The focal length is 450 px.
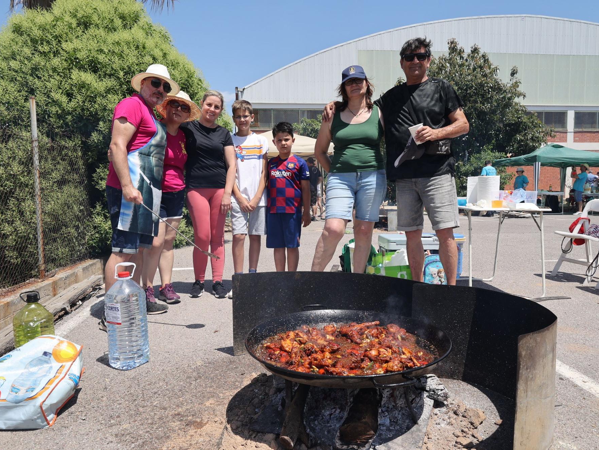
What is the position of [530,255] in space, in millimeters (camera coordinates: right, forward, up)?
(4117, 8131, -548)

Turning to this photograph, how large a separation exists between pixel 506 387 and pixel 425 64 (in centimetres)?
263

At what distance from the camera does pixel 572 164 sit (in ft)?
61.6

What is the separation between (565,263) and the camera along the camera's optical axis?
24.6 ft

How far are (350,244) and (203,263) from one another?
170cm

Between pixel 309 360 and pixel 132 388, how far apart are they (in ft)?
4.45

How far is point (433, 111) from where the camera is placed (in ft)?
12.8

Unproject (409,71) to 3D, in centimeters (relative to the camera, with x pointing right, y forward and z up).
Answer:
(96, 394, 133)

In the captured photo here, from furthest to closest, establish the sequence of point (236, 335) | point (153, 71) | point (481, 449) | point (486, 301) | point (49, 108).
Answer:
point (49, 108), point (153, 71), point (236, 335), point (486, 301), point (481, 449)

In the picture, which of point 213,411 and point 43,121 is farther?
point 43,121

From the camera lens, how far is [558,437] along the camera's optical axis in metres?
2.41

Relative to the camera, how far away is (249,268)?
5.13 metres

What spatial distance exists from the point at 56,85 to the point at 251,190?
3415 mm

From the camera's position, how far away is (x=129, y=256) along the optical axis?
4.20 metres

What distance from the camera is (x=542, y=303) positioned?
16.4 ft

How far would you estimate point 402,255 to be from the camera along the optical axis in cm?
472

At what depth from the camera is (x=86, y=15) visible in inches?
264

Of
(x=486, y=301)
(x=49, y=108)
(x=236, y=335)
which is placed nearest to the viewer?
(x=486, y=301)

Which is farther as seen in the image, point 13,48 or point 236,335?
point 13,48

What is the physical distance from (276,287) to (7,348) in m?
2.13

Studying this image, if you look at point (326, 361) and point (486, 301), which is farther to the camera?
point (486, 301)

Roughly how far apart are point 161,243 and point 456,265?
112 inches

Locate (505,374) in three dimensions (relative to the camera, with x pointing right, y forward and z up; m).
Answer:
(1.30, 2.88, -0.94)
